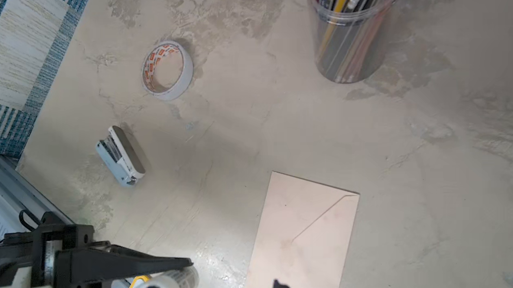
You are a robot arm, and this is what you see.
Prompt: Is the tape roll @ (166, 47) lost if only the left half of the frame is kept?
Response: No.

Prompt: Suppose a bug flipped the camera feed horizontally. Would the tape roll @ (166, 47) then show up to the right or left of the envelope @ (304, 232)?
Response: Right.

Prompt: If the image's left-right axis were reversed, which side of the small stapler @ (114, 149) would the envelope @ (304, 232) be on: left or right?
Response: Left.

